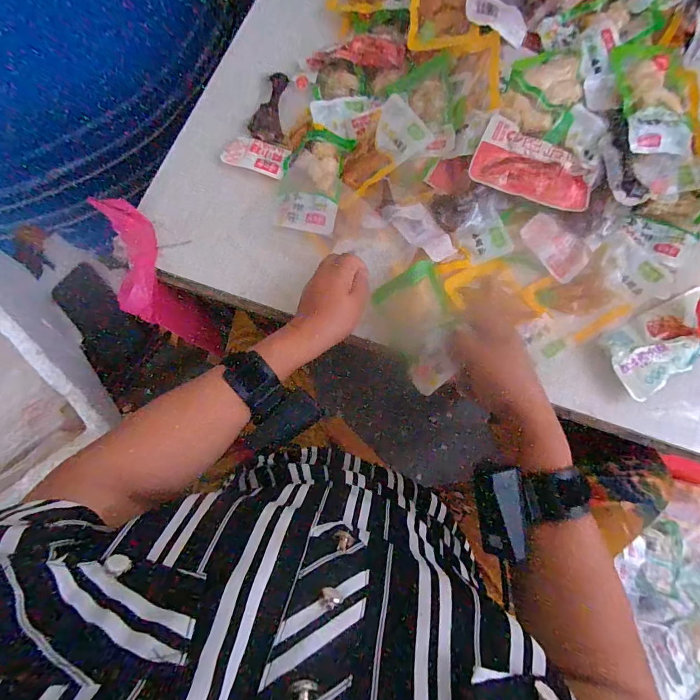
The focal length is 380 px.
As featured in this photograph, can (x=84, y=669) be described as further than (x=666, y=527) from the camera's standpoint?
No

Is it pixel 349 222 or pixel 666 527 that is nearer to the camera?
pixel 349 222

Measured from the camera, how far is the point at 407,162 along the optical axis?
0.45 meters

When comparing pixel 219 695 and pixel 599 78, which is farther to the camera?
pixel 599 78

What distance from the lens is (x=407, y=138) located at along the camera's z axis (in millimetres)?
433

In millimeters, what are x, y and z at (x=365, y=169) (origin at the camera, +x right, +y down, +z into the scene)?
(18, -209, 440)

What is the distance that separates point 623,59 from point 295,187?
16.16 inches

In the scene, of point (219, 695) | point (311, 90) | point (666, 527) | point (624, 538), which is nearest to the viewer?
point (219, 695)

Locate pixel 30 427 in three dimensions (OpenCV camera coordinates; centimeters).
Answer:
(-38.2, 9.2, 45.4)

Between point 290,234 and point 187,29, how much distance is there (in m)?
0.55

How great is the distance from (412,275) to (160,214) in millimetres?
310

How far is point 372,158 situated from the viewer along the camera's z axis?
44.0 centimetres

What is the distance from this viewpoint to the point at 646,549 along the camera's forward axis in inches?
25.44

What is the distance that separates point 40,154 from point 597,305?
0.90 metres

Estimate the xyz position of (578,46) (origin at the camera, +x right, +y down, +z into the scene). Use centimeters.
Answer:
(27.1, -36.0, 45.1)

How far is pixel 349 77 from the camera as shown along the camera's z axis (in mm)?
501

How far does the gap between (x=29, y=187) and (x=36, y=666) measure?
0.81m

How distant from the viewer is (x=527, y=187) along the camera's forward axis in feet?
1.42

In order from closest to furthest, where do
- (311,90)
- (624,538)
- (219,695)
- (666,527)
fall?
(219,695), (624,538), (311,90), (666,527)

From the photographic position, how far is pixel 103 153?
0.73m

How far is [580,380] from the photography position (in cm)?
40.9

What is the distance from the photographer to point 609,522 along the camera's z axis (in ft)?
1.41

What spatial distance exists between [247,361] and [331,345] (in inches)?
3.15
